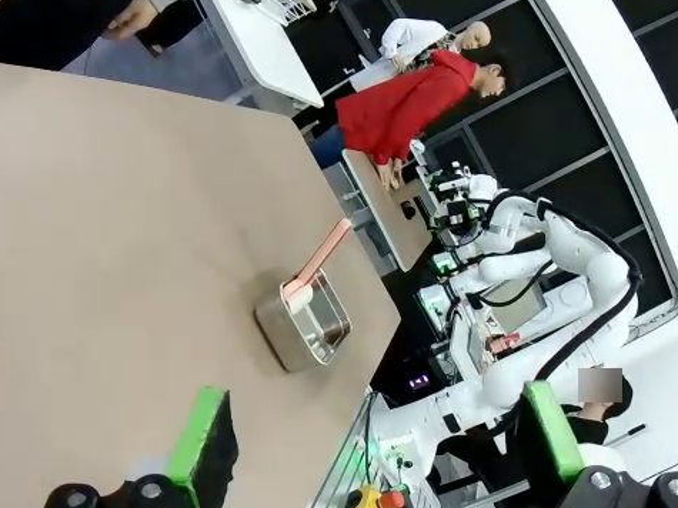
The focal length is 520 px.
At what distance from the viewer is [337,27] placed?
5055 millimetres

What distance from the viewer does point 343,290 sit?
3.394 feet

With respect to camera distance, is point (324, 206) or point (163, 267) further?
point (324, 206)

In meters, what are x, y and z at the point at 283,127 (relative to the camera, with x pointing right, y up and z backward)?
(-0.133, 0.297, -1.194)

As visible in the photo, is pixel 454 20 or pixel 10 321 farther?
pixel 454 20

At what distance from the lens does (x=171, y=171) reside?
2.213ft

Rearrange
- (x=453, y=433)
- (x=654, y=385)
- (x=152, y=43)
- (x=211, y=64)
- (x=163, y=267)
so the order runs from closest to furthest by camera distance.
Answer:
1. (x=163, y=267)
2. (x=453, y=433)
3. (x=152, y=43)
4. (x=211, y=64)
5. (x=654, y=385)

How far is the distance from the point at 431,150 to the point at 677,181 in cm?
243.1

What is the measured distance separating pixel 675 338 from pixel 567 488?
4.968 meters

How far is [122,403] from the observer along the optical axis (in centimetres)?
41.8

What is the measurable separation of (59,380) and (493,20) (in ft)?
16.809

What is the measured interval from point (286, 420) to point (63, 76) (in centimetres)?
50.5

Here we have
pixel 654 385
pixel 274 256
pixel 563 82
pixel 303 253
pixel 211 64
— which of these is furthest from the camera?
pixel 563 82

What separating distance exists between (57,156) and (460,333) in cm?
217.4

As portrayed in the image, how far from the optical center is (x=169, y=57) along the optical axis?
2.782m

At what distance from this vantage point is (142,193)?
59.1 cm

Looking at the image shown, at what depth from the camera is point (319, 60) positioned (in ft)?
17.019

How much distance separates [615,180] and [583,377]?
4.324 m

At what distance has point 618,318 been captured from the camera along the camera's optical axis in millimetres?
980

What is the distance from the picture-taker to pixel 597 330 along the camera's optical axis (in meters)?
0.968

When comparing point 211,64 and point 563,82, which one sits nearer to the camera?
point 211,64

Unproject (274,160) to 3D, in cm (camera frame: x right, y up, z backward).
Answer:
(-13.3, 19.1, -104.5)

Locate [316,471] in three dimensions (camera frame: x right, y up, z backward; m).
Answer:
(-0.032, -0.281, -0.631)
